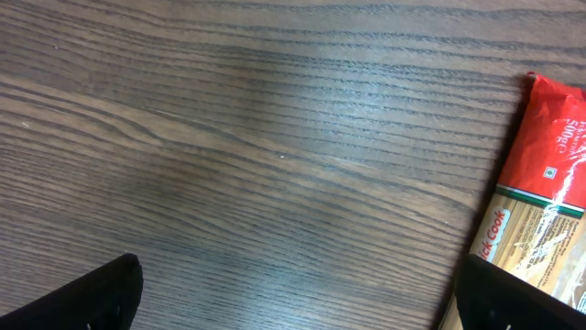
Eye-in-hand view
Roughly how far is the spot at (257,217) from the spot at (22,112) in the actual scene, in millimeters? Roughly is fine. 146 mm.
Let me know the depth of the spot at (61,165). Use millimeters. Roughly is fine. 171 mm.
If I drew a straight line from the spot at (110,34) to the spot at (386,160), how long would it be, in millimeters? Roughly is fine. 172 mm.
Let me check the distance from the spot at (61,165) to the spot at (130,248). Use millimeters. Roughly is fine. 63 mm.
